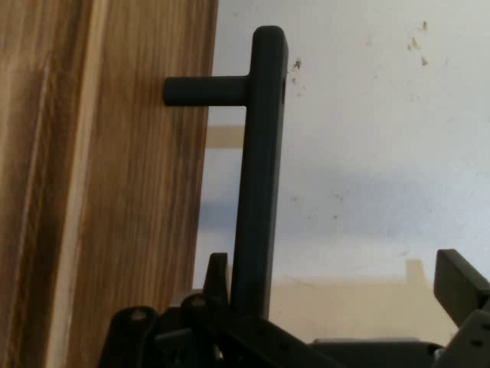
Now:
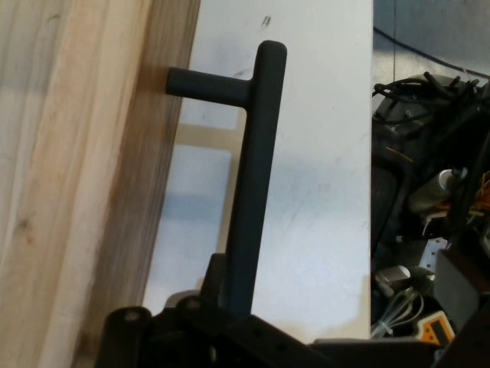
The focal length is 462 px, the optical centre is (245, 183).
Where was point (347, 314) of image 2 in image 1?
out of view
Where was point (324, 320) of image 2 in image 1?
out of view
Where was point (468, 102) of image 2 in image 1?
out of view
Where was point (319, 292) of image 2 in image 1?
out of view
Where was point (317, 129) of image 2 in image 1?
out of view
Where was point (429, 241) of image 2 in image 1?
out of view
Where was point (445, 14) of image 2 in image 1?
out of view
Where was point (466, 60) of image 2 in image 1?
out of view
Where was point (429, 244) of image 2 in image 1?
out of view
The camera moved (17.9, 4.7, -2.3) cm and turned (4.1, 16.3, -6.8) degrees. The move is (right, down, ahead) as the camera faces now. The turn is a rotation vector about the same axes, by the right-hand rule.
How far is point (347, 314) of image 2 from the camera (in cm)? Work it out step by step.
Same point in image 1: out of view, so can't triangulate
Depth by eye ≈ 26.3 cm
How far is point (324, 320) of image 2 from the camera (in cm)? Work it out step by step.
Same point in image 1: out of view, so can't triangulate
Depth by eye ≈ 26.2 cm
